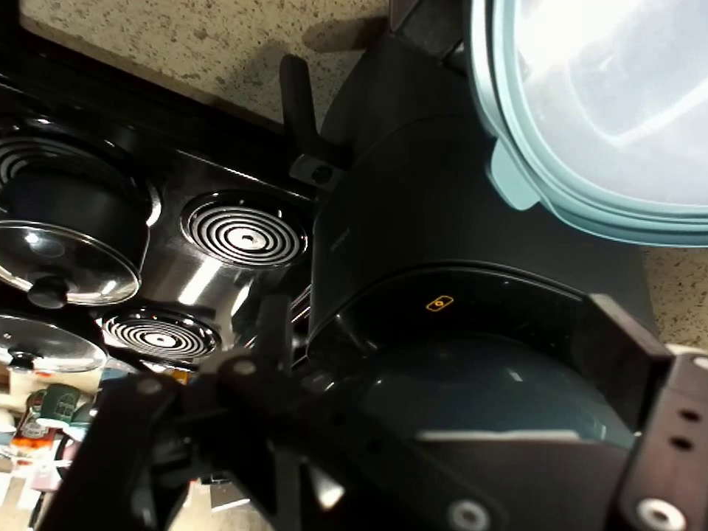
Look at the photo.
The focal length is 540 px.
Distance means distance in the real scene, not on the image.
[request] How far is it from the spot at pixel <10, 74> over to the spot at pixel <476, 190>?
[reply] 0.48 m
[request] Let me know whether the spot at pixel <109, 394> is farther from the camera than 0.24 m.
[reply] No
[request] Out of the spot at pixel <327, 450> and the spot at pixel <680, 380>, which is closer in?
[reply] The spot at pixel <327, 450>
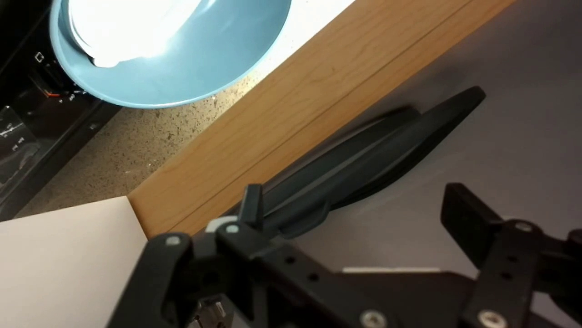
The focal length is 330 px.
[request] How far is it from the spot at pixel <476, 210> over to the spot at pixel <259, 144>?
[reply] 0.17 m
[request] Let me know whether the spot at pixel <424, 240> is farther from the camera than 0.25 m.
[reply] Yes
[request] Out of the spot at pixel <259, 144> and the spot at pixel <42, 29>, which is closer in?
[reply] The spot at pixel <259, 144>
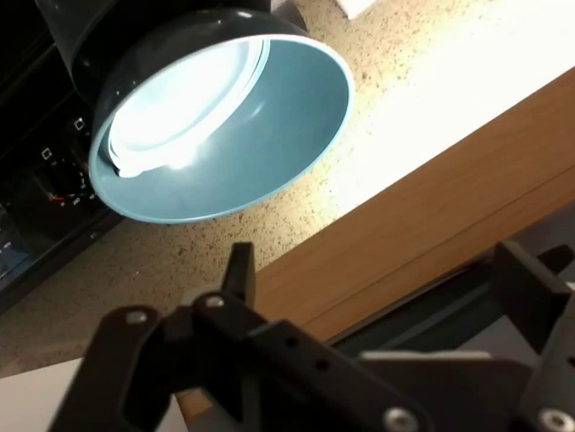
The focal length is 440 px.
[request] How far is it from the spot at pixel <64, 303> over to the spot at pixel <186, 282>?
[reply] 0.27 m
[request] Let me know whether the spot at pixel <398, 263> is farther from the camera than 0.16 m.
[reply] Yes
[request] Out of the spot at pixel <253, 21> and the spot at pixel <186, 282>, which is closer in?
[reply] The spot at pixel <253, 21>
